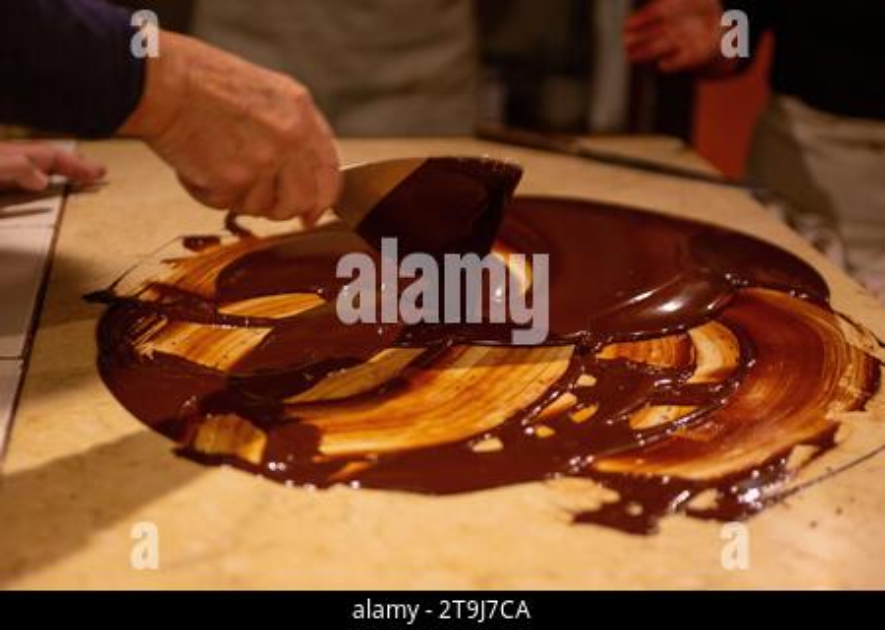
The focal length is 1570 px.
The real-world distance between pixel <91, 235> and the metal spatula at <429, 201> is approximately 31cm.
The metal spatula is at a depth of 110cm.
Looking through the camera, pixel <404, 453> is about 93cm away.
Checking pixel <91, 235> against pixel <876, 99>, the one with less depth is pixel <91, 235>.
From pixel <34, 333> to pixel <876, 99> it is 81cm.
